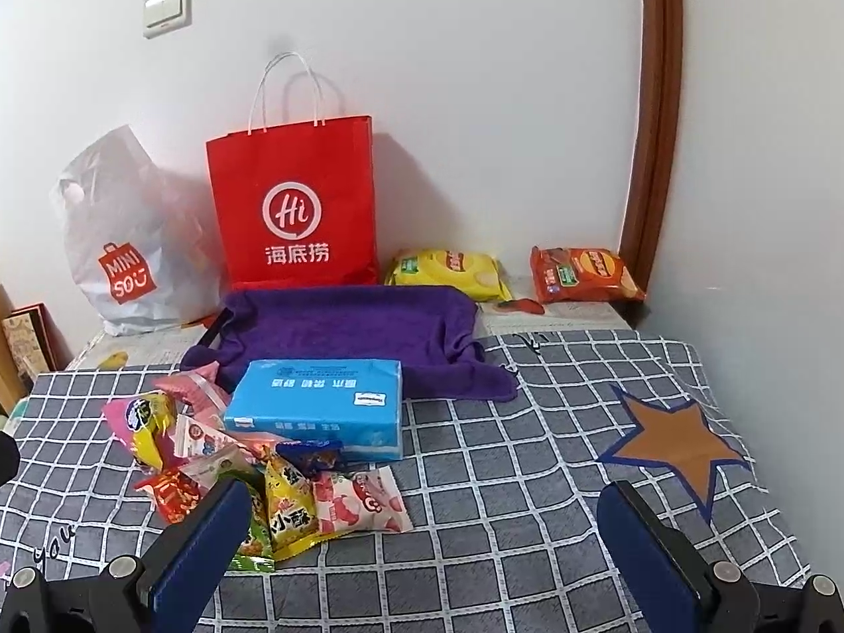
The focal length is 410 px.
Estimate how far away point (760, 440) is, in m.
0.406
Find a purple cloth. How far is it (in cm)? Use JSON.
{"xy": [422, 327], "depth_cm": 54.4}
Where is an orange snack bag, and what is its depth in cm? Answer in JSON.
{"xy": [565, 273], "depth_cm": 62.8}
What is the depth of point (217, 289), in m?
0.580
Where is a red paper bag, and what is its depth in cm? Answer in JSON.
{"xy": [292, 189], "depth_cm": 49.5}
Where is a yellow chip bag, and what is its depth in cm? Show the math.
Location: (473, 273)
Edges: (396, 261), (502, 281)
Size in the image = √((502 - 396)² + (281 - 261)²) = 108 px
Actual size ≈ 16.8 cm
Distance = focal length · actual size / size in the image = 410 · 16.8 / 108 = 63.8 cm
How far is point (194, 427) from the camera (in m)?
0.300
